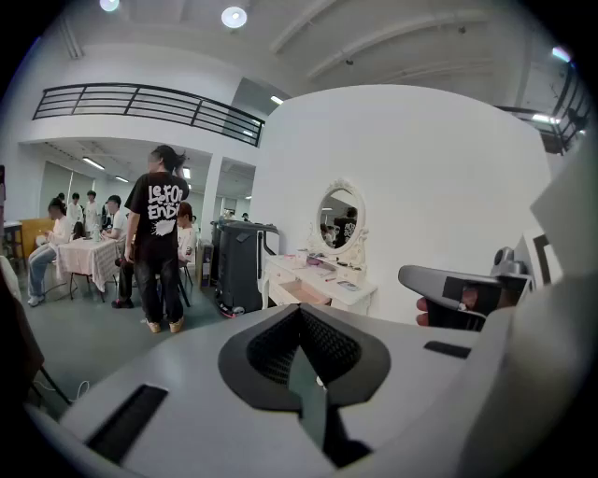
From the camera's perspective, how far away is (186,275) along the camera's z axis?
198.7 cm

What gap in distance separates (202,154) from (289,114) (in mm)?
1822

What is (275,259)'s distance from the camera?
1.330m

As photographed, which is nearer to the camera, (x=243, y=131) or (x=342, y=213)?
(x=342, y=213)

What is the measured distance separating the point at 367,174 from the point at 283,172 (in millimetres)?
1310

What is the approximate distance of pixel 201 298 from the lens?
158.7 cm

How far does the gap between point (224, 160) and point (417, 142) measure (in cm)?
310.8

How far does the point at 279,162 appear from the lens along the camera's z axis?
6.890 feet

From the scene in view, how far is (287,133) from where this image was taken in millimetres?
2011

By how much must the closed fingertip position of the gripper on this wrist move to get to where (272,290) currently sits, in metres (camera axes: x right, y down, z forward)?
(-0.183, 0.308, 0.795)

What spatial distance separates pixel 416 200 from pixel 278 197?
1.703 m

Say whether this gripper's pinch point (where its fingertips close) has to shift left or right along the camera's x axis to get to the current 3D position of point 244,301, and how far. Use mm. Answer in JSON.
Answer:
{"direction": "left", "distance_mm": 621}

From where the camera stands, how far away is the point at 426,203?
74.1 centimetres

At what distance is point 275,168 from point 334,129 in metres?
1.180

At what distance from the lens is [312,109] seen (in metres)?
1.594

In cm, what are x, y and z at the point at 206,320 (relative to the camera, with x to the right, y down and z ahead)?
(-99.2, 90.0, 122.6)

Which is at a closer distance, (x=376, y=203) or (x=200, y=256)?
(x=376, y=203)

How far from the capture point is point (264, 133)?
2698 mm

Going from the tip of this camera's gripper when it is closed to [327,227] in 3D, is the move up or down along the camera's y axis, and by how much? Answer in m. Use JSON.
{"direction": "up", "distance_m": 0.150}

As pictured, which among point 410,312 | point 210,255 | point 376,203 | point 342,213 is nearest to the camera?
point 410,312

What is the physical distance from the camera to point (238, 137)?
8.431 feet

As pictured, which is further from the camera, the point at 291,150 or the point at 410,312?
the point at 291,150

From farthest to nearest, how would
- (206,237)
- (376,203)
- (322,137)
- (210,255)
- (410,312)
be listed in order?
(206,237)
(210,255)
(322,137)
(376,203)
(410,312)

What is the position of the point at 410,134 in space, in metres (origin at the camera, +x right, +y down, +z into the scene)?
(0.867, -0.793, 0.773)

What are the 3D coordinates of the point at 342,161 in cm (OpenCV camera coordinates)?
(42.9, -73.6, 124.8)

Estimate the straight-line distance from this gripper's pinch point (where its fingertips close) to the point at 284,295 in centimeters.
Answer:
77.5

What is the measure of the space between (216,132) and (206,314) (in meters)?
3.138
